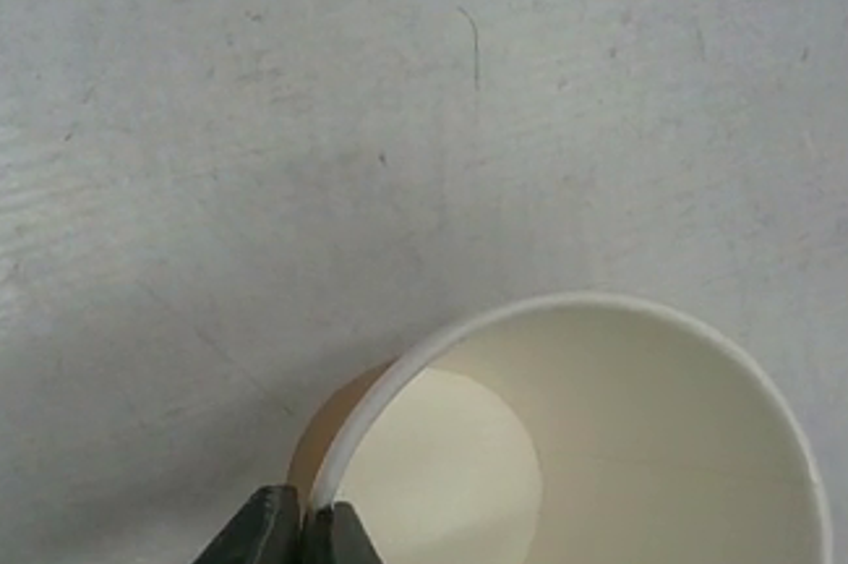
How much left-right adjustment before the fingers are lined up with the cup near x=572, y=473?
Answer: right by 5.4 cm
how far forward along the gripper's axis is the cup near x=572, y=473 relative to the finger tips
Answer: 4.6 cm
